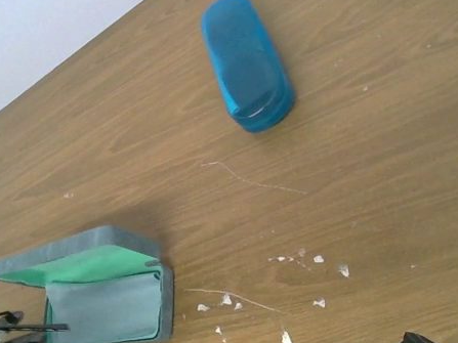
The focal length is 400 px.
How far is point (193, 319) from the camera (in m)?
0.33
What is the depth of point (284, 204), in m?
0.32
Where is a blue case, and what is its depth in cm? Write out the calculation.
Location: (251, 75)
Edges: (216, 76), (274, 49)
Span in the image = √((274 − 216)² + (76 − 49)²) = 64 px
True span ≈ 5.4 cm
Distance from the camera = focal length × true span ÷ span in the image = 400 × 5.4 ÷ 64 = 33.8 cm
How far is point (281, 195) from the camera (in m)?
0.32
